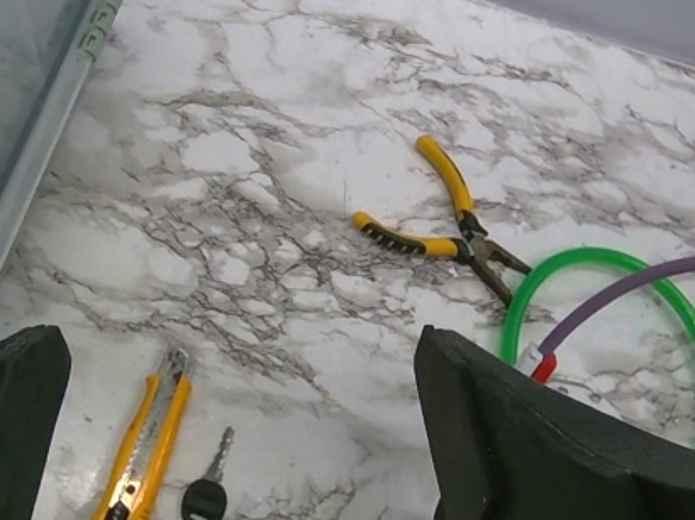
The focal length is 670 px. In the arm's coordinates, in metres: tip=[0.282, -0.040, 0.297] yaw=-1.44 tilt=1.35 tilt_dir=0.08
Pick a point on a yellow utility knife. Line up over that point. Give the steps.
Yellow utility knife: at (129, 476)
Where the gripper would land: (148, 499)
Offset right in the image ≈ -0.012 m
Offset up in the image ≈ 0.013 m
Image right, in the arm's axes = (cos(yaw), sin(yaw)) = (cos(-1.44), sin(-1.44)) = (0.130, -0.991)
Image up, in the arm's axes = (-sin(yaw), cos(yaw)) = (0.991, 0.130)
Move = offset right · image right + offset up · image up = -0.012 · (0.130, -0.991) + 0.013 · (0.991, 0.130) = (0.011, 0.014) m
Target = tip + move = (0.282, -0.040) + (0.011, 0.014) = (0.293, -0.026) m
Length of the move = √(0.011² + 0.014²) = 0.018 m
Lined up before moving (within 0.02 m)? 0.018 < 0.02, so yes
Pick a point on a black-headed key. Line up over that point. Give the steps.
Black-headed key: at (202, 498)
Where the gripper would land: (148, 499)
Offset right in the image ≈ 0.033 m
Offset up in the image ≈ 0.003 m
Image right, in the arm's axes = (cos(yaw), sin(yaw)) = (cos(-1.44), sin(-1.44)) = (0.130, -0.991)
Image up, in the arm's axes = (-sin(yaw), cos(yaw)) = (0.991, 0.130)
Move = offset right · image right + offset up · image up = 0.033 · (0.130, -0.991) + 0.003 · (0.991, 0.130) = (0.007, -0.032) m
Target = tip + move = (0.282, -0.040) + (0.007, -0.032) = (0.289, -0.072) m
Length of the move = √(0.007² + (-0.032)²) = 0.033 m
Lined up before moving (within 0.02 m)? 0.033 ≥ 0.02, so no
